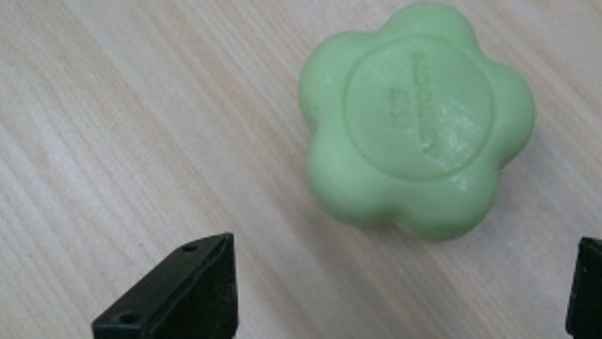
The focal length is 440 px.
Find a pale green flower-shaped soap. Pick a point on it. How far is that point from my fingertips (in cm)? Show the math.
Where the fingertips would meet: pixel (394, 250), depth ~ 11.2 cm
Pale green flower-shaped soap: pixel (417, 108), depth ~ 11.3 cm
Ahead = object depth - fingertip depth = 11.3 - 11.2 = 0.1 cm
Right of the fingertips ~ 0.6 cm
Down from the fingertips ~ -3.6 cm
Straight-line distance = sqrt(ahead**2 + right**2 + down**2) = sqrt(0.1**2 + 0.6**2 + (-3.6)**2) = 3.7 cm
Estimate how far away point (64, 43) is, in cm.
14.7
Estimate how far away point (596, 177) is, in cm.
15.1
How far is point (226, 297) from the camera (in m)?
0.088
